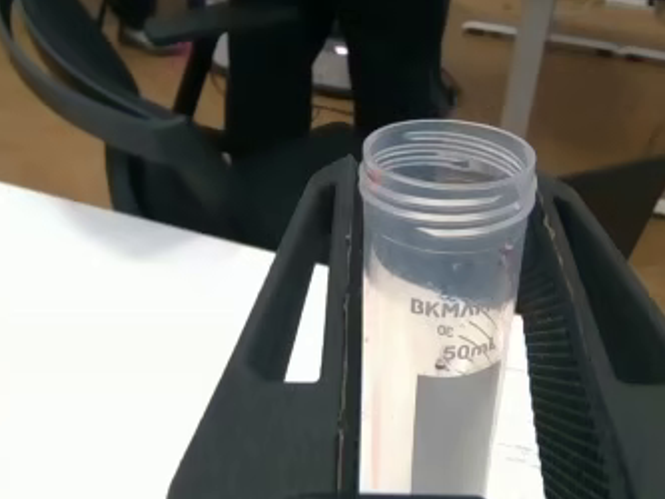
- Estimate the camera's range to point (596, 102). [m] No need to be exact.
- ~2.01 meters
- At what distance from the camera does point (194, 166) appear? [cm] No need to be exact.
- ~44 centimeters
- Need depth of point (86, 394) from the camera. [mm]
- ~370 millimeters
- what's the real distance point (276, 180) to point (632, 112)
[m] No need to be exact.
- ~1.49 meters
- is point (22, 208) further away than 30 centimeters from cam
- Yes
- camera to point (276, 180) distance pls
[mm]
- ~925 millimeters
